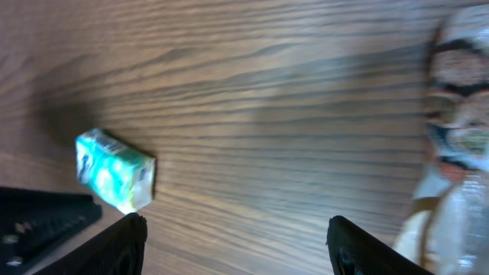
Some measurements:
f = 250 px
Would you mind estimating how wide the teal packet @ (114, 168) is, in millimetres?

Probably around 51 mm.

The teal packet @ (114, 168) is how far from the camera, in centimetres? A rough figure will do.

The camera is 20 cm from the teal packet @ (114, 168).

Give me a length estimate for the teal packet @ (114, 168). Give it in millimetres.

Approximately 77 mm.

